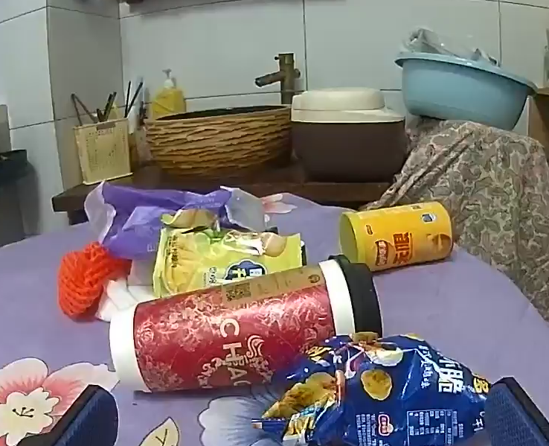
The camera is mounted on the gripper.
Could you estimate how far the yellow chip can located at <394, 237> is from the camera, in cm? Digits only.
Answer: 45.2
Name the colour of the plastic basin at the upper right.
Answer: Light blue
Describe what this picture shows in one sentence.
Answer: Snack packets, a large paper cup and a yellow can lie on a flowered purple cloth, with a washbasin and faucet on a counter behind them.
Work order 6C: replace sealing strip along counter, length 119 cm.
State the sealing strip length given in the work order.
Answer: The sealing strip length is 119 cm.
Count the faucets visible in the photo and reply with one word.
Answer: One
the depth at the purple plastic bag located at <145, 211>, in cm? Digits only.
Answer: 40.1
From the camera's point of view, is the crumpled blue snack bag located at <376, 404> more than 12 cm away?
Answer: yes
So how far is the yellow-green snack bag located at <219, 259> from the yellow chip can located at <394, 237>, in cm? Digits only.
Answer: 18.5
